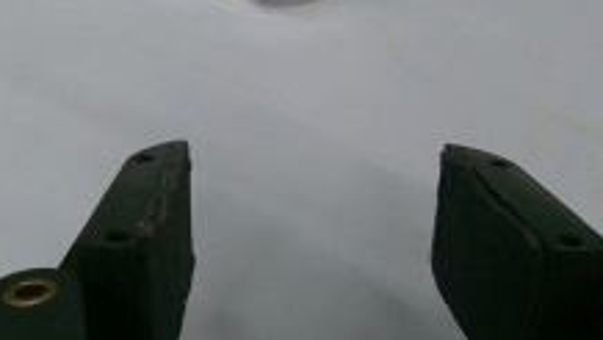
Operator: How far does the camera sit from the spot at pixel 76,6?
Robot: 16.3 cm
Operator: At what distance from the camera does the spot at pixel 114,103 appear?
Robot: 14.5 cm
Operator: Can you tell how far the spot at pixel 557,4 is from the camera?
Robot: 17.1 cm
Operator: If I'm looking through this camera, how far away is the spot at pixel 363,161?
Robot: 13.9 cm
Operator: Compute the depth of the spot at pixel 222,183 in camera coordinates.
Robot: 13.4 cm
